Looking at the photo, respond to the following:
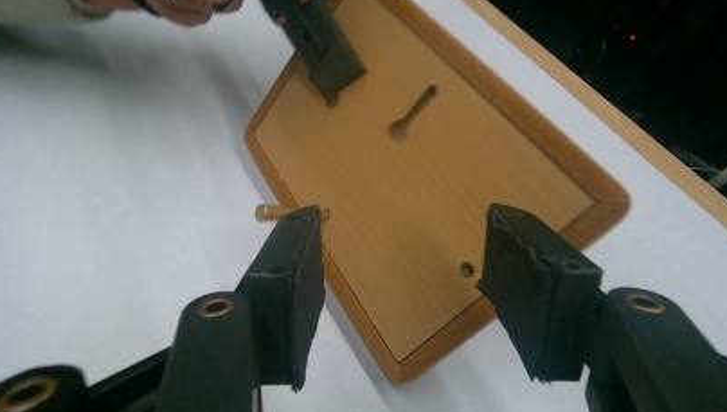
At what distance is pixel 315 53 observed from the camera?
0.612 feet

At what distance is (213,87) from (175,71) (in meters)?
0.030

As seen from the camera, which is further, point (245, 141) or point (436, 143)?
point (245, 141)

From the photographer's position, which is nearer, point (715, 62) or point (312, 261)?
point (312, 261)

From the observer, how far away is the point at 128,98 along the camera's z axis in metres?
0.254

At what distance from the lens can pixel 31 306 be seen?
0.167 metres

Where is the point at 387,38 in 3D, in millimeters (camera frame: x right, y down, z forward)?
(12, -80, 187)

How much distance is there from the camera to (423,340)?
0.559 ft

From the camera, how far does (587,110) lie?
39.9cm

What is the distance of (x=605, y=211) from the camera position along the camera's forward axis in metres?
0.133

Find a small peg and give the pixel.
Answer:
(265, 211)

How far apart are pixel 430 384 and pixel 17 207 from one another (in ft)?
0.716

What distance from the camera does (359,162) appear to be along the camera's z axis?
7.68 inches

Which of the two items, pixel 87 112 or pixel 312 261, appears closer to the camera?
pixel 312 261

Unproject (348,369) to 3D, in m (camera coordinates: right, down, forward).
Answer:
(-0.007, 0.076, 0.181)

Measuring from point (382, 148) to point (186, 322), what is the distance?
13.8 centimetres

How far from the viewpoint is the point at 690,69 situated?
53.50 inches

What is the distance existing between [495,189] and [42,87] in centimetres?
27.3
